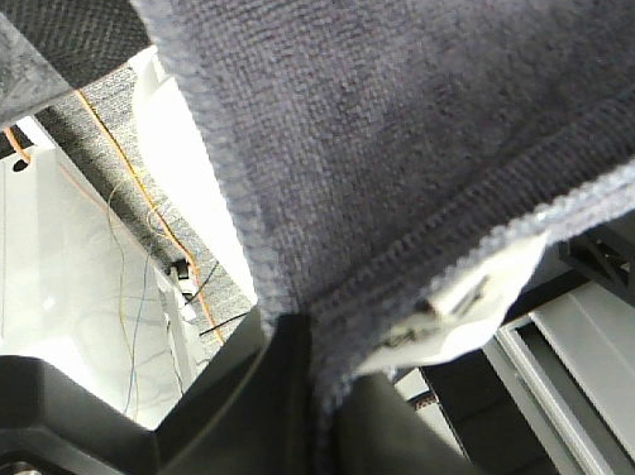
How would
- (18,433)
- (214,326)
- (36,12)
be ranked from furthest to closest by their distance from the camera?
(214,326), (18,433), (36,12)

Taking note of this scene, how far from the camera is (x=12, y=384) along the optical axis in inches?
8.05

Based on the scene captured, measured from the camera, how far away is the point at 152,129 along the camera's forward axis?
430mm

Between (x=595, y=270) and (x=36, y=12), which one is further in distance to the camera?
(x=595, y=270)

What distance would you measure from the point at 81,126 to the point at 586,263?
3.032 ft

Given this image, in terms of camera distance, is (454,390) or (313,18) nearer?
(313,18)

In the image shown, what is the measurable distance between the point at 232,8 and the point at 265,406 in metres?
0.073

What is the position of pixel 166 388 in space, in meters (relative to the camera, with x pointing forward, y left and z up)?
(0.976, 0.232, -0.231)

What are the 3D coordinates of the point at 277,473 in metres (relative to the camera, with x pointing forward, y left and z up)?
(0.070, 0.004, -0.026)

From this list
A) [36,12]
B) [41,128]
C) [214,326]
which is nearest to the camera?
[36,12]

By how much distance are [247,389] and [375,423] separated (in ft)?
0.064

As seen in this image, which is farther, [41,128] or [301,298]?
[41,128]

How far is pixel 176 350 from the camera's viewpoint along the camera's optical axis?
111.2 cm

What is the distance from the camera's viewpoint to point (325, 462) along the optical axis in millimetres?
83

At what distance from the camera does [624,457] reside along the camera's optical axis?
0.335 metres

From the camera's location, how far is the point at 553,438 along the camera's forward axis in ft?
1.204

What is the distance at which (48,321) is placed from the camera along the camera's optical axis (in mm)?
714

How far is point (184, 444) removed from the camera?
266 mm

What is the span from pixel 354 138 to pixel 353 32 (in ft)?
0.070

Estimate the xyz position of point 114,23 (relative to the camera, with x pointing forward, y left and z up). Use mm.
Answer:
(143, 47, 50)

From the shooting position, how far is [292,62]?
0.386 ft

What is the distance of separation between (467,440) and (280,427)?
0.288 m
